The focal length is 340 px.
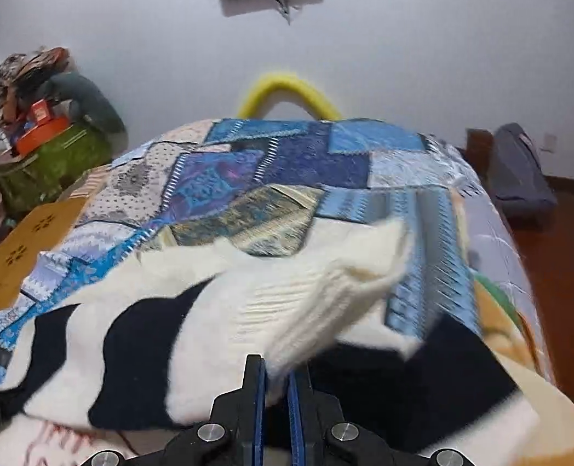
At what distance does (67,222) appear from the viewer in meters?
0.75

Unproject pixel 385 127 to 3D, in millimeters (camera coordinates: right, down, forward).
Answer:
(219, -241, 710)

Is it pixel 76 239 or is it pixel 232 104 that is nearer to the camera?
pixel 76 239

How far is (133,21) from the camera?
1.27 m

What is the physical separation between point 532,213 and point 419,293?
1.18 meters

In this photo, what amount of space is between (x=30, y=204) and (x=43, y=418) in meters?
1.72

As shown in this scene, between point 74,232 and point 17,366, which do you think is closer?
point 17,366

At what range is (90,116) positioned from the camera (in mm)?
1461

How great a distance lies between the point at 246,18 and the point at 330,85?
1.534 feet

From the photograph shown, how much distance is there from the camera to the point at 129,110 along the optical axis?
5.161 feet

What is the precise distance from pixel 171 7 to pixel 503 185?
1581 millimetres

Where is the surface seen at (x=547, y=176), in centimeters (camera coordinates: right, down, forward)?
(133.7, -35.3, 135.3)

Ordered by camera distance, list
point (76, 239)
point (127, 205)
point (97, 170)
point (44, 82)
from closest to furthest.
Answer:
1. point (76, 239)
2. point (127, 205)
3. point (97, 170)
4. point (44, 82)

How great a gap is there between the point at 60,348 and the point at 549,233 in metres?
1.59

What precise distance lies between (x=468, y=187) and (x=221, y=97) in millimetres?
1245

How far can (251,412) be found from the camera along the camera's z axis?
0.08 metres

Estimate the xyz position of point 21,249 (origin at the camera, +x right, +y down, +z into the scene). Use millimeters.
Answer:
(-709, 14, 703)

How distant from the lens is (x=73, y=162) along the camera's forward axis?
1.42m

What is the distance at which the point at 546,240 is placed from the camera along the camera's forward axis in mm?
1088

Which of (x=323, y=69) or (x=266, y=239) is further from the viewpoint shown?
(x=323, y=69)

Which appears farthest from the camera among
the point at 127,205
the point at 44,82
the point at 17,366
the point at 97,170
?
the point at 44,82

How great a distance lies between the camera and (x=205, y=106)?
1.52 metres

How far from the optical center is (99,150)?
1.60 m
